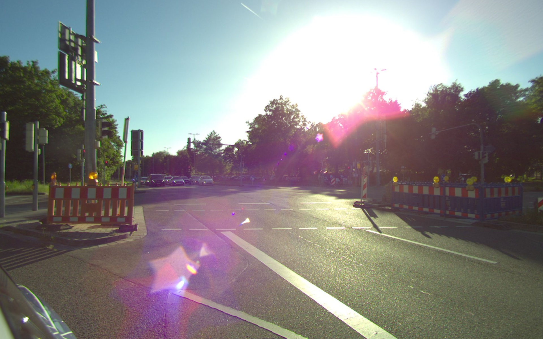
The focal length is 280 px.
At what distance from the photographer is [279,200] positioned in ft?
50.6

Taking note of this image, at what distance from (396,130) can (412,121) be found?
3.57 metres

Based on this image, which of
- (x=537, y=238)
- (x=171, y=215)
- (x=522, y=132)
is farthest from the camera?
(x=522, y=132)

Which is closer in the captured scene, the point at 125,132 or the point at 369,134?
the point at 125,132

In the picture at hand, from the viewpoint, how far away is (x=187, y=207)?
1247 centimetres

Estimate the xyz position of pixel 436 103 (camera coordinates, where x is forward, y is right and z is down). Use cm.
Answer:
(5159, 3089, -1155)

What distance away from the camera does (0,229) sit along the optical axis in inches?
294

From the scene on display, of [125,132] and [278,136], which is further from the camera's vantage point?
[278,136]

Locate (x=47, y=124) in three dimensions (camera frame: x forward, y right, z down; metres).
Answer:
(38.17, -29.78, -5.82)

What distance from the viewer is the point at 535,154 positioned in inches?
1844

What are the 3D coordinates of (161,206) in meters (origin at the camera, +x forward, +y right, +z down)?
(12.96, -4.88, 1.71)

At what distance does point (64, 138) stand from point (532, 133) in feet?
240

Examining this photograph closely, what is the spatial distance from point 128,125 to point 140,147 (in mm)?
32736

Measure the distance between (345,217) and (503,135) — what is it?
174 feet

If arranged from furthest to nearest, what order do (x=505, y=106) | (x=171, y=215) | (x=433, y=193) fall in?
(x=505, y=106)
(x=171, y=215)
(x=433, y=193)

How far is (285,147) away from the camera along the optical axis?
193 feet

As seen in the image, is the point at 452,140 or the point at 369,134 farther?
the point at 369,134

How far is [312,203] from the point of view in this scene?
1380 centimetres

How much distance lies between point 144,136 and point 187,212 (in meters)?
30.7

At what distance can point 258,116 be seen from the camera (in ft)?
191

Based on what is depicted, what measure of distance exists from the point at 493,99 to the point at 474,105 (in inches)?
110

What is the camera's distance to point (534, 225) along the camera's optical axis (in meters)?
6.98

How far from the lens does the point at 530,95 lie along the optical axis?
151 feet
